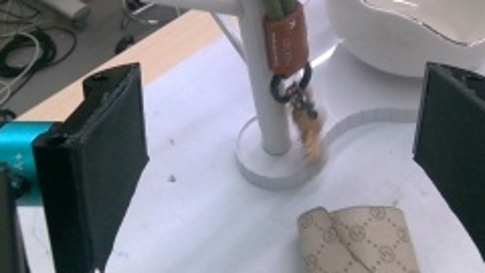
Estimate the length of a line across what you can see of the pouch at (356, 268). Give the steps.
Physical size ≈ 6.0 cm
Edge pixels: (304, 268), (419, 268)
Size in pixels = 419 - 304 = 115 px
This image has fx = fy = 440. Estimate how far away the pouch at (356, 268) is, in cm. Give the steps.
Depth = focal length × physical size / size in pixels = 440 × 6.0 / 115 = 23.0 cm
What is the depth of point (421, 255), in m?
0.25
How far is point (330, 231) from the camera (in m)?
0.24
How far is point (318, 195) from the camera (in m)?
0.28
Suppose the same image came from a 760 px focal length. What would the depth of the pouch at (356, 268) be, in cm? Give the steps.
Depth = focal length × physical size / size in pixels = 760 × 6.0 / 115 = 39.7 cm
